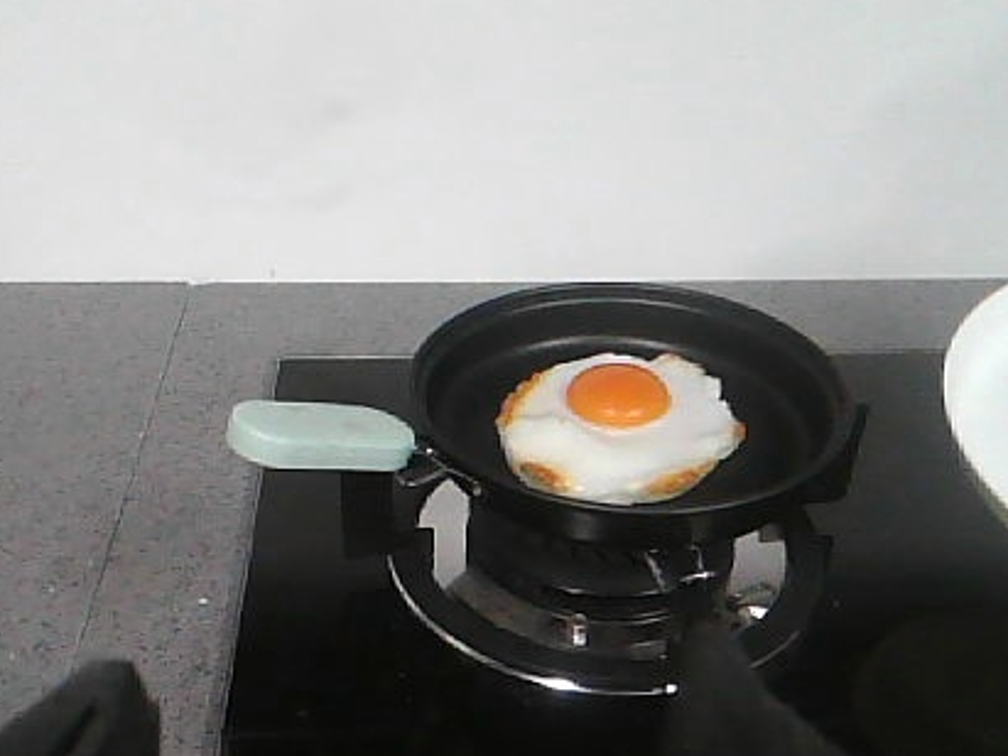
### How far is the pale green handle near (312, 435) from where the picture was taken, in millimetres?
377

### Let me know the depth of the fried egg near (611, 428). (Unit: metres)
0.452

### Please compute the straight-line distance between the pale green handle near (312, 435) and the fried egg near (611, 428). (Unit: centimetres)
12.9

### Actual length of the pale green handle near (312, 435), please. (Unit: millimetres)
61

